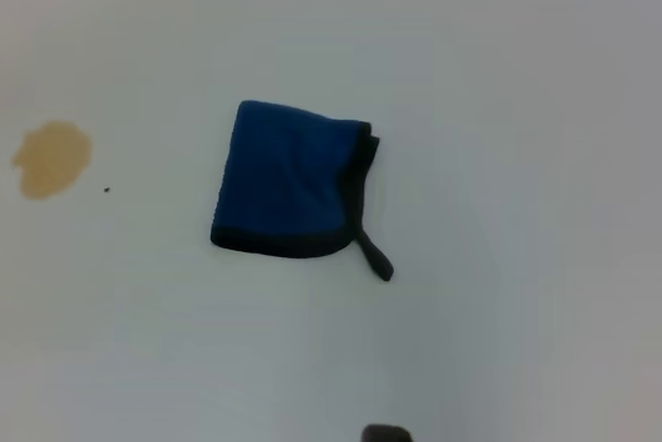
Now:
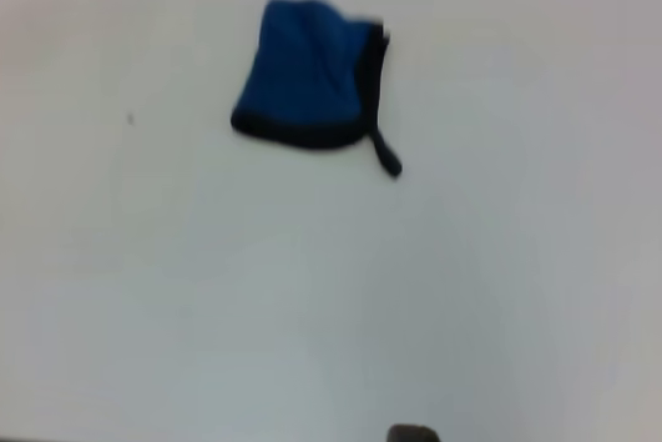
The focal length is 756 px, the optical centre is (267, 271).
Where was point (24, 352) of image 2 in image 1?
out of view
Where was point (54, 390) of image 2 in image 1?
out of view
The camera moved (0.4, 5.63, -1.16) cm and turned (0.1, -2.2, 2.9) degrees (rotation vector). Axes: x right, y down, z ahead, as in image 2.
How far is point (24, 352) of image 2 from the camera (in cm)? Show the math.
In image 1: out of view, so can't triangulate
Estimated depth ≈ 50.0 cm
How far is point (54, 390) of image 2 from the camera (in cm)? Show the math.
In image 1: out of view, so can't triangulate
Estimated depth ≈ 48.8 cm
